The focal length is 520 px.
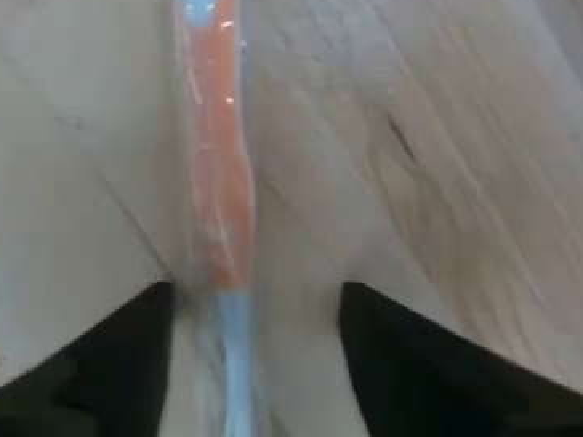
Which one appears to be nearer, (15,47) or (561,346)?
(15,47)

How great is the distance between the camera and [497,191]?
0.084m

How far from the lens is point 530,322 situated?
0.090m

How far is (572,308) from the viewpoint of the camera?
3.57 inches

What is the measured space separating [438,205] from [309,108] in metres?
0.025

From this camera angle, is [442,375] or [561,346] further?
[561,346]

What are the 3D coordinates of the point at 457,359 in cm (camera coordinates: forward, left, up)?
(7.0, -2.0, -1.8)

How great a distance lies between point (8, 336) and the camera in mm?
82

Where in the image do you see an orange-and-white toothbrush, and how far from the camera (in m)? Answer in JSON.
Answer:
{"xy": [215, 199], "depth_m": 0.077}

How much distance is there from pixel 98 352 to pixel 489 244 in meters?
0.060

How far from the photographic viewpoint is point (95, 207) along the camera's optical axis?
0.077 m

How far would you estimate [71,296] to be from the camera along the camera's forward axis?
0.265ft

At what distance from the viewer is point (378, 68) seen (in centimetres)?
7.7

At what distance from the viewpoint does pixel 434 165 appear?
0.082 m

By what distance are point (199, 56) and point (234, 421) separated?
5.9 centimetres

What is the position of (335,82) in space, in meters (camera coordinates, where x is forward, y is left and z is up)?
(0.076, -0.006, 0.020)
